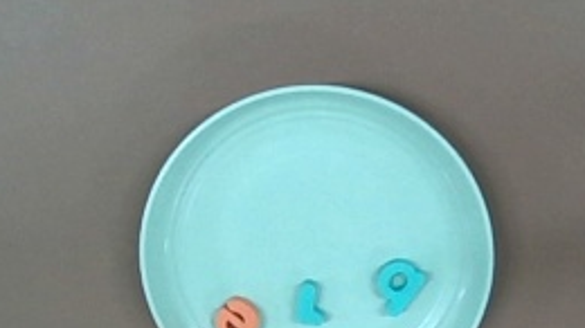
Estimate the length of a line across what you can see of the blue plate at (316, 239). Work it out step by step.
Actual size ~ 19.7 cm
Edges: (140, 253), (491, 253)
Size in the image = 491 - 140 = 351 px
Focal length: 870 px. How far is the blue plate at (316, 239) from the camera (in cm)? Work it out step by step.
Depth = focal length * actual size / size in the image = 870 * 19.7 / 351 = 48.8 cm
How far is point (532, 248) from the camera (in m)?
0.509
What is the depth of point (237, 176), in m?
0.497
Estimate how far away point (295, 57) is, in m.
0.483
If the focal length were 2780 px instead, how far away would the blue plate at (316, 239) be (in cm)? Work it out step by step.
Depth = focal length * actual size / size in the image = 2780 * 19.7 / 351 = 156.0 cm
